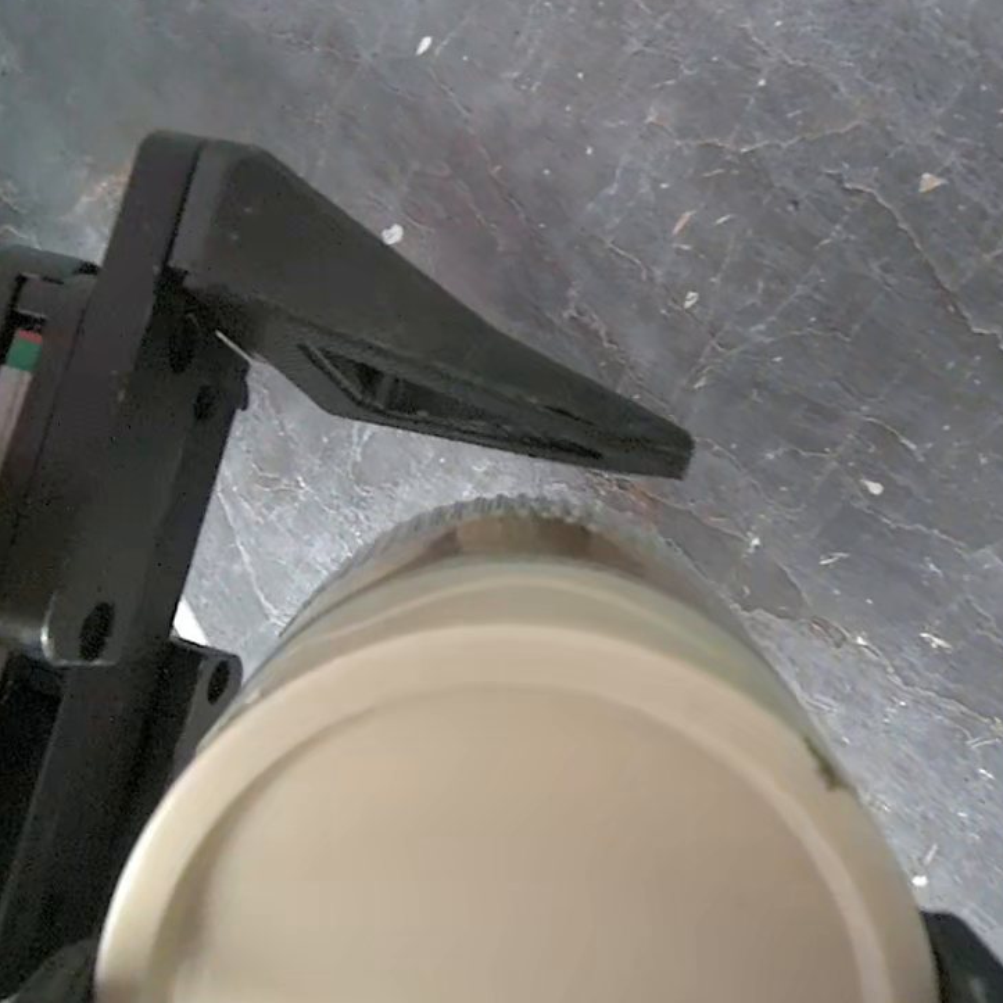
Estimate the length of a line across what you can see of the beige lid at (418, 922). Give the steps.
True span ≈ 7.6 cm
Edges: (106, 922), (923, 922)
Apparent span = 923 - 106 = 817 px
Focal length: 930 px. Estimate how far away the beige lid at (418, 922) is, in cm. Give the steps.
Depth = focal length * true span / apparent span = 930 * 7.6 / 817 = 8.7 cm
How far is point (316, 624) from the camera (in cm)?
10.3
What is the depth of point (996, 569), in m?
0.238
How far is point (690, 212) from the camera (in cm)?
27.4
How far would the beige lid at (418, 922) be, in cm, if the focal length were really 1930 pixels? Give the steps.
Depth = focal length * true span / apparent span = 1930 * 7.6 / 817 = 18.0 cm
